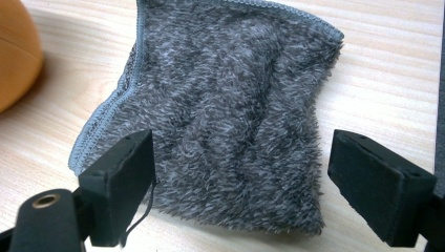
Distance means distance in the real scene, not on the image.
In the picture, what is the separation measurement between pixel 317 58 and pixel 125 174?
12.5 cm

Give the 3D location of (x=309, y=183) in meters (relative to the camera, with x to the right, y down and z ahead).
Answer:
(0.045, 0.030, 0.117)

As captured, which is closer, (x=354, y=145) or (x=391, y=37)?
(x=354, y=145)

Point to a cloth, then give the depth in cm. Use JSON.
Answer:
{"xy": [221, 121], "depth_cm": 12.6}

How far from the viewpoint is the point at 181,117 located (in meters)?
0.140

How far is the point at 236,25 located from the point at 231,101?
0.196 feet

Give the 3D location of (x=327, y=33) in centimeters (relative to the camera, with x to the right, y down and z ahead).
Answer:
(6.2, -5.5, 13.3)

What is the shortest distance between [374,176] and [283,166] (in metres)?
0.054

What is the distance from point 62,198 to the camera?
59 millimetres

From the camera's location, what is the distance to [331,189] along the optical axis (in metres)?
0.131

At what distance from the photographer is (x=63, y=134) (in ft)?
0.550

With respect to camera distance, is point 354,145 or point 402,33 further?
point 402,33

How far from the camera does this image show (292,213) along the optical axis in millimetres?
111

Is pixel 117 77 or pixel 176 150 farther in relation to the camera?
pixel 117 77

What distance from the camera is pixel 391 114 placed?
0.143 meters

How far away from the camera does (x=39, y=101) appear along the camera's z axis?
0.182 meters

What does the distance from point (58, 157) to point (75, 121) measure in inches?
1.13

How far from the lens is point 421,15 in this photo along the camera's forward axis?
0.170 meters
